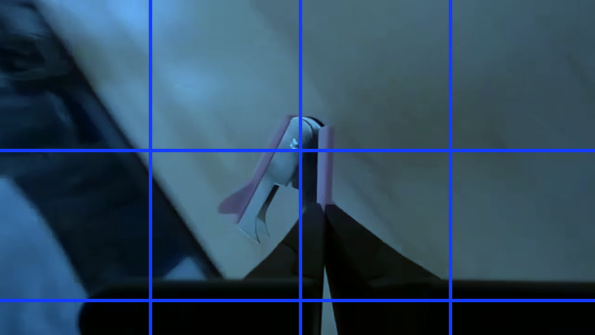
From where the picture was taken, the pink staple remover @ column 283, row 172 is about thirteen centimetres away.
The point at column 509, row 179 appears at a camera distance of ten centimetres.
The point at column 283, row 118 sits fifteen centimetres from the camera.
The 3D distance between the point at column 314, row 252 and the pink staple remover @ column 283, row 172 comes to seven centimetres.
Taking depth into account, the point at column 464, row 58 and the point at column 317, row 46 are six centimetres apart.
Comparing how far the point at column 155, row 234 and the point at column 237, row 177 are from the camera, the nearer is the point at column 237, row 177.
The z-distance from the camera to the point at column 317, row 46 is thirteen centimetres.
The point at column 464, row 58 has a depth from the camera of ten centimetres.
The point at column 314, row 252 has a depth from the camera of seven centimetres.
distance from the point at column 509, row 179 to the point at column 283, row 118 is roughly ten centimetres
